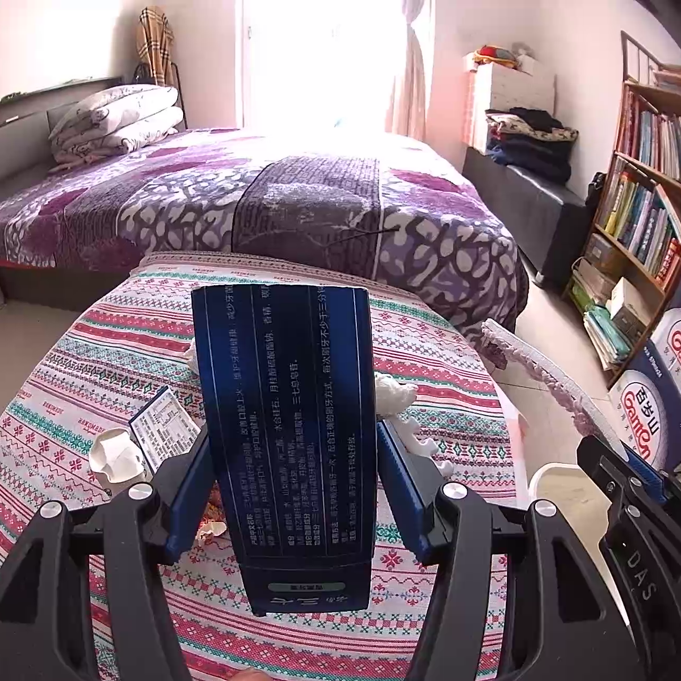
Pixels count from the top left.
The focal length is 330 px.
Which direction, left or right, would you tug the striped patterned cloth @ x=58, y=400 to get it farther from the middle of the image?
left

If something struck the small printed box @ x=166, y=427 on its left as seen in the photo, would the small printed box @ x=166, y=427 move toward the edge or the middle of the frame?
the middle

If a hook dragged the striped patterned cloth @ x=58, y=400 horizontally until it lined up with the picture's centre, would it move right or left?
right

